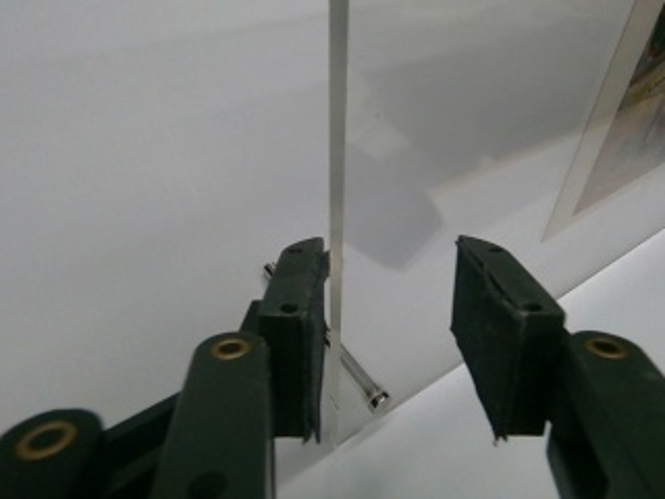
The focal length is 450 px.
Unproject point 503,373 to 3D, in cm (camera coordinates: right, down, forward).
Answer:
(3.0, 2.1, 7.7)

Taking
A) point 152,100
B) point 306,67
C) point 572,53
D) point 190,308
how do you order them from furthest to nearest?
1. point 306,67
2. point 152,100
3. point 190,308
4. point 572,53

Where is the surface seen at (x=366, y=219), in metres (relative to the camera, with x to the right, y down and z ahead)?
(0.006, -0.005, 0.072)

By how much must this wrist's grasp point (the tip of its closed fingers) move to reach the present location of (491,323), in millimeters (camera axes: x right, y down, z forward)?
(16, 6, -32)

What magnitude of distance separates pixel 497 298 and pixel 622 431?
3.0cm

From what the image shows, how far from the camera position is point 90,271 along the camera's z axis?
168 mm

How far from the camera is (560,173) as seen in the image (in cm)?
10.3

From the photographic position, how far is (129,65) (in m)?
0.245

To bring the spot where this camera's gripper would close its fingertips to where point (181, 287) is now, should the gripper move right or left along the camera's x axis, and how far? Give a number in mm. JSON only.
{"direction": "left", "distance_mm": 69}

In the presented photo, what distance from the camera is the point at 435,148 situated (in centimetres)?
7.1

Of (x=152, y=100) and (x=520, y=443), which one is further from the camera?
(x=152, y=100)

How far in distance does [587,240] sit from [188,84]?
20.7cm

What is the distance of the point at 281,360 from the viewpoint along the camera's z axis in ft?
0.251

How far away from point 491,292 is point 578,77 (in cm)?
4.3

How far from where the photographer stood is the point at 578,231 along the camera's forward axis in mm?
154

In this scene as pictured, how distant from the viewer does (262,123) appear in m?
0.230

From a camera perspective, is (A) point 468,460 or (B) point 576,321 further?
(B) point 576,321

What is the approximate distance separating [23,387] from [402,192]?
13.7 centimetres

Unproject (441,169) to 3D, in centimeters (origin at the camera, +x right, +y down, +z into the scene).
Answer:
(1.8, -1.3, 7.5)

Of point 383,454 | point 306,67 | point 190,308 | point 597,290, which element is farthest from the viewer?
point 306,67

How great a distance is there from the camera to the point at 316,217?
7.78 inches

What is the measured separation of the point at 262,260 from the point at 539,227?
0.104m

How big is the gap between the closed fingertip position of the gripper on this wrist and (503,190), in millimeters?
37

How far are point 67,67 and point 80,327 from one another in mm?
156

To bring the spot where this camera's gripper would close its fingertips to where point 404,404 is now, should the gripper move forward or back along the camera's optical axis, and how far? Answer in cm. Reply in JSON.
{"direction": "forward", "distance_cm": 3.9}

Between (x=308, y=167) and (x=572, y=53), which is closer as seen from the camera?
(x=572, y=53)

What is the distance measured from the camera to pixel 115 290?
0.540ft
